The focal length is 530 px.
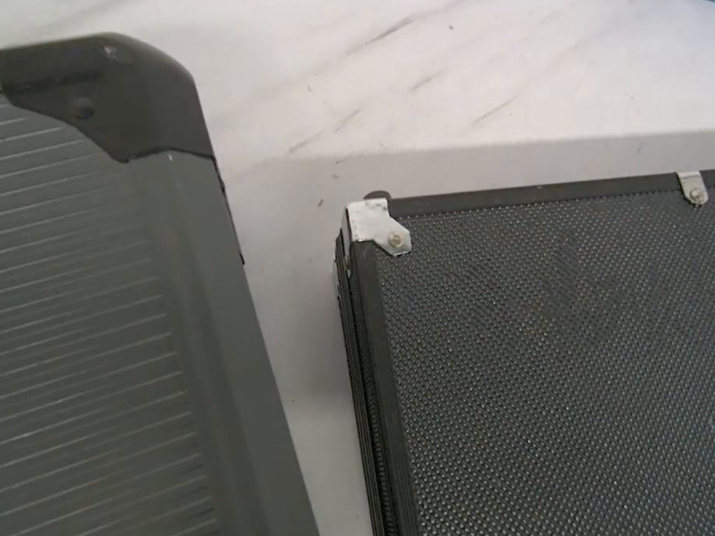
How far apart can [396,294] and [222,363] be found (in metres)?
0.071

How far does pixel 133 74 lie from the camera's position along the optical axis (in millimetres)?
151

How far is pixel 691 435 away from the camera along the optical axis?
182 mm

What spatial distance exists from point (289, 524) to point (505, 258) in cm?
11.5

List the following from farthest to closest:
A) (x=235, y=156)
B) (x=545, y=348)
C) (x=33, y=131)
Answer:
(x=235, y=156) → (x=545, y=348) → (x=33, y=131)

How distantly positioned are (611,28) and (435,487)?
0.921 ft

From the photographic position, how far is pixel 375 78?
279 mm

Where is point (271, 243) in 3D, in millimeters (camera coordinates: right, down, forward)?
(-39, -10, 241)

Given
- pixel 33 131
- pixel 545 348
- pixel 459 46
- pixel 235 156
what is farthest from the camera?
pixel 459 46

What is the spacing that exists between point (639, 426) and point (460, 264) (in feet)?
0.265

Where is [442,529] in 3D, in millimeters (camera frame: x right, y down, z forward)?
(26, 76, 159)

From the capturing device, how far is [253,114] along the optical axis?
261 millimetres

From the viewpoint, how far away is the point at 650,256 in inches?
7.93

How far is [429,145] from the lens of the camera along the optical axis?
0.272m

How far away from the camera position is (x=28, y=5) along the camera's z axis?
0.853 ft

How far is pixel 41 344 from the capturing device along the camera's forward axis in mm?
145

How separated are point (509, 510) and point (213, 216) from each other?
0.124 meters

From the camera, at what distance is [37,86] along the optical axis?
0.477 feet

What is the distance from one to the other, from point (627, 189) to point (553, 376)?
80 millimetres

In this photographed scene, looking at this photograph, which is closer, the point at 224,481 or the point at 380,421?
the point at 224,481

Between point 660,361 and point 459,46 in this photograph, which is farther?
point 459,46

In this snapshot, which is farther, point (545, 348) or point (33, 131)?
point (545, 348)

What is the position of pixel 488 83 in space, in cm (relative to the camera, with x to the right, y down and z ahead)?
(7.2, -9.3, 29.0)
